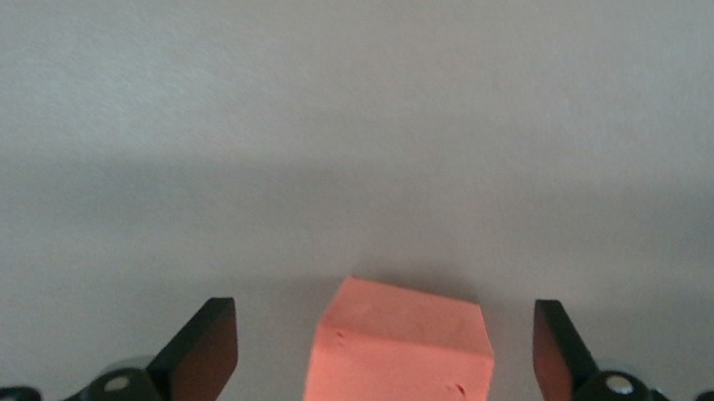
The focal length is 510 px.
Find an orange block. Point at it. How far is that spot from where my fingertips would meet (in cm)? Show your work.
Where the fingertips would meet: at (384, 328), depth: about 16.4 cm
Orange block: at (397, 363), depth: about 16.4 cm
Ahead = object depth - fingertip depth = 16.4 - 16.4 = 0.0 cm
Right of the fingertips: about 0.4 cm
Down from the fingertips: about 1.1 cm
Straight-line distance = sqrt(ahead^2 + right^2 + down^2) = sqrt(0.0^2 + 0.4^2 + 1.1^2) = 1.2 cm
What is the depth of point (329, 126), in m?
0.231
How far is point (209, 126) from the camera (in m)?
0.233
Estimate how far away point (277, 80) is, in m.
0.232
